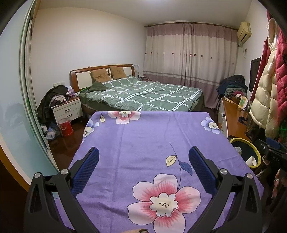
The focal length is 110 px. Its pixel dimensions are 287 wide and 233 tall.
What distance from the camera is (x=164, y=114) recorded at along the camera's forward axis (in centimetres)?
55.6

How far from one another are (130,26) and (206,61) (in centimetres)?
247.5

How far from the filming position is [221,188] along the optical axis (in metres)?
0.046

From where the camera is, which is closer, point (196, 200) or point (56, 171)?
point (196, 200)

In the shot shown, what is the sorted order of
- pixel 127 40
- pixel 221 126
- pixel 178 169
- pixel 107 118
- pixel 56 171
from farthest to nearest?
pixel 127 40
pixel 221 126
pixel 56 171
pixel 107 118
pixel 178 169

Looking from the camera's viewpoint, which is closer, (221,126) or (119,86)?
(221,126)

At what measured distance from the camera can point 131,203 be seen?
189 mm

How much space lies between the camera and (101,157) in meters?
0.319

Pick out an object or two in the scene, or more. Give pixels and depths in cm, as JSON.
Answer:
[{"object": "purple floral tablecloth", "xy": [143, 135], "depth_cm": 42.6}]

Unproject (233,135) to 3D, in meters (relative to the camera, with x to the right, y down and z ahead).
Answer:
(0.752, 0.147, 0.669)

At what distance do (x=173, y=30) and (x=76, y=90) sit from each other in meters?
3.188

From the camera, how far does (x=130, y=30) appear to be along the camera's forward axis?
2.570 meters

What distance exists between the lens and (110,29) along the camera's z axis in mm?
2092

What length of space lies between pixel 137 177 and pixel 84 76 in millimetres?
2399

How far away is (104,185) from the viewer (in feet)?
0.744

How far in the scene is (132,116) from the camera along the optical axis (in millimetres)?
549

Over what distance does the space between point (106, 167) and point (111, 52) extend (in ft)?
9.620

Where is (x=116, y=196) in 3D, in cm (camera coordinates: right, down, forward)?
(-6.1, 18.1, 20.4)
